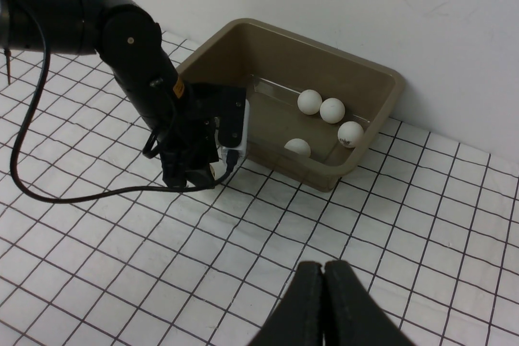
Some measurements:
What depth would a depth sensor at the camera report for the plain ball near (x=309, y=100) in centimeters?
70.0 cm
Edge to edge, how wide is the plain ball near (x=309, y=100) in centimeters?
4.0 cm
